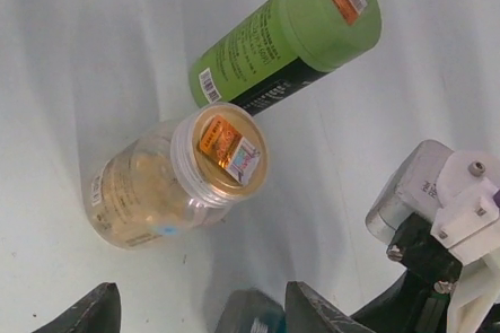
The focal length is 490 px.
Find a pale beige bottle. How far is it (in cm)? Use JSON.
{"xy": [168, 186], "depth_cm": 19.4}
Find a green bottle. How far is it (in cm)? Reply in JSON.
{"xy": [314, 26], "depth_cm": 22.6}
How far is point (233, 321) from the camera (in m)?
0.29
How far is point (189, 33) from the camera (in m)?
0.31
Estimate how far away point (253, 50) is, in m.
0.26
